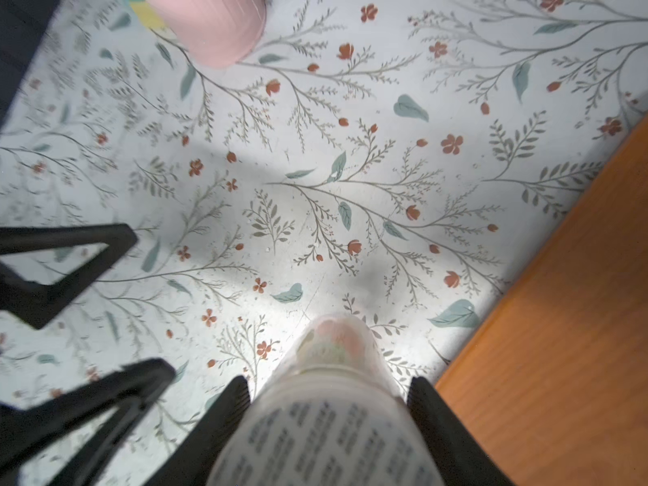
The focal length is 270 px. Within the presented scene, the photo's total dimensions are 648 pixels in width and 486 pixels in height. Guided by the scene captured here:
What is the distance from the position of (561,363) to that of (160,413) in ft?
1.04

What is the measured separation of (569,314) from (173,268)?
31.9 centimetres

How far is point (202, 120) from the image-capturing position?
0.907 feet

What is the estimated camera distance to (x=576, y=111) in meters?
0.20

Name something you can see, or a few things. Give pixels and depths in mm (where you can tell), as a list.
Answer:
- orange-brown rectangular tray (609, 314): 173 mm
- floral-printed table cover (293, 169): 246 mm
- clear round plastic jar (325, 403)

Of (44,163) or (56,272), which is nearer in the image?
(56,272)

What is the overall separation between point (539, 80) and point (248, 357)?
0.31 metres

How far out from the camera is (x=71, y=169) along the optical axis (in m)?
0.31

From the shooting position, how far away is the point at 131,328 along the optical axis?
265 millimetres

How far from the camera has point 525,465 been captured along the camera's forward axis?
175 mm

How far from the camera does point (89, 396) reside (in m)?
0.10

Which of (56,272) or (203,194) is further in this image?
(56,272)

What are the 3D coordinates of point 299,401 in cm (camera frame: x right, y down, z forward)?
(-0.5, 3.4, 6.3)

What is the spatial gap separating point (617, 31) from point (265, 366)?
36.4 centimetres

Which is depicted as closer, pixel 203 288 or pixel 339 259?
pixel 339 259

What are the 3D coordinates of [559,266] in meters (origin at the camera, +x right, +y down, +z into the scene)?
(0.163, 0.015, 0.183)

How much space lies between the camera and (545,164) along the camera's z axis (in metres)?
0.20

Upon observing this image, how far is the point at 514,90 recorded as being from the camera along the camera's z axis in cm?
20.8
